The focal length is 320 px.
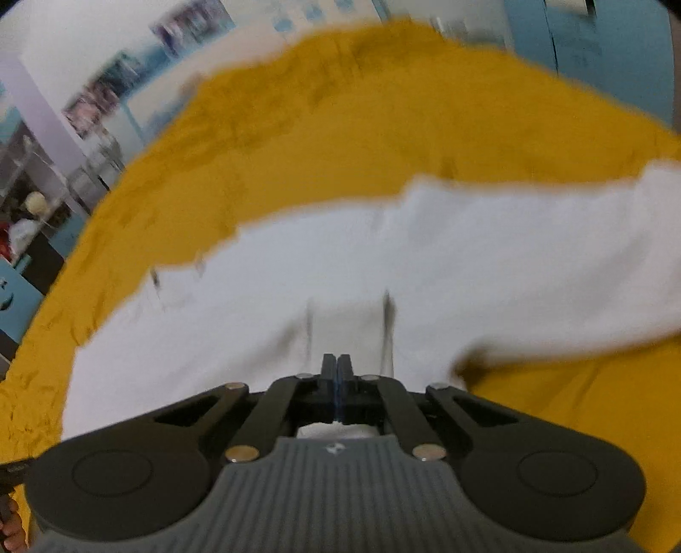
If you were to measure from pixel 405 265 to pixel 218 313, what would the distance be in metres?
0.195

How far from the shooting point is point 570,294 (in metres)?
0.170

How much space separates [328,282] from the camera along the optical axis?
27.5 cm

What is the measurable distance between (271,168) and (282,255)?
244 millimetres

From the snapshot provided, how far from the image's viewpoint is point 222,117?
3.351ft

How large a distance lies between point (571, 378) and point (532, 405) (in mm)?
31

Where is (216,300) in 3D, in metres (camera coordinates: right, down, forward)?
(-0.133, 0.013, 0.328)

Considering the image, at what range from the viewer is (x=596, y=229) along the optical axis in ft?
0.633

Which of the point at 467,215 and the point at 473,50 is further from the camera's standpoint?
the point at 473,50

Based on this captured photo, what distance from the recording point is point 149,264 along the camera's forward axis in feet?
1.584

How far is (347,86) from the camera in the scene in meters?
0.689

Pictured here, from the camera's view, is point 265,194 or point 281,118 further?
point 281,118

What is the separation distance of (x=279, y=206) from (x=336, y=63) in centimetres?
79.8

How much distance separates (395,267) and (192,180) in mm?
655

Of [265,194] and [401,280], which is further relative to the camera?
[265,194]

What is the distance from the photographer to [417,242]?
26.1 cm

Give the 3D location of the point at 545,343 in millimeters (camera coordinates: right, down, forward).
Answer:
(120, 31, 154)

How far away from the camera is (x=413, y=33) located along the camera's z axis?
90.0cm

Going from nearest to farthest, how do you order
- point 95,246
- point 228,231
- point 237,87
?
point 228,231 < point 95,246 < point 237,87

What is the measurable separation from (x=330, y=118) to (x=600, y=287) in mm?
549

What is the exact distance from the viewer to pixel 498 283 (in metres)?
0.199

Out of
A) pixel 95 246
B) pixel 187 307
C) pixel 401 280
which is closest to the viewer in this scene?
pixel 401 280

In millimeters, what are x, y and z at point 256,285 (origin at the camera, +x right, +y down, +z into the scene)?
(-84, -4, 315)
